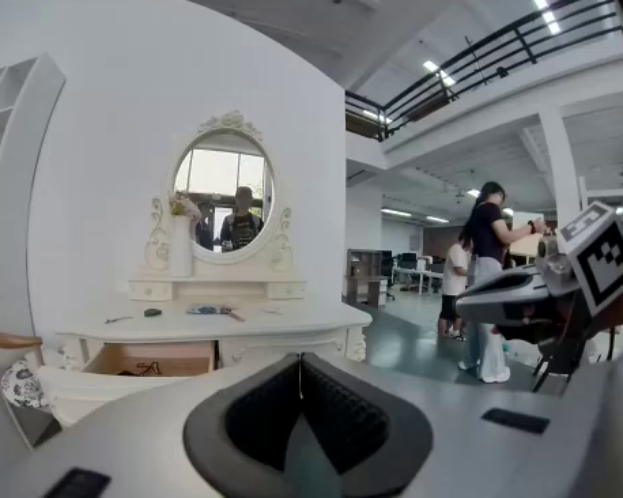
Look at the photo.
Input: What's the camera depth reading for pixel (464, 169) in cm? Roughly is fine. Leave out the unit.
Output: 339
Input: depth of pixel (310, 266)
(Unit: cm) Roughly is fine. Leave out the unit.
Output: 104
Input: Give me the direct distance from pixel (323, 350) to pixel (139, 272). (Unit: cm) Roughly is fine. Leave out the unit.
Output: 80
Input: does pixel (203, 173) sit further than 200 centimeters away from the lens
True or false?
Output: false
Input: Tell me if pixel (391, 415) is nearer to the camera than 13 centimeters. True or false?
Output: true
Input: Depth of pixel (139, 272) from the viewer in cm? Roughly is fine. Leave out the unit.
Output: 70
Input: Which has the lower depth value, pixel (453, 143) or pixel (323, 350)?
Output: pixel (323, 350)
Input: What's the as-the-crow-flies distance from pixel (453, 143) to pixel (464, 169) in cm? Roughly is fine. Leave out the unit.
Output: 145
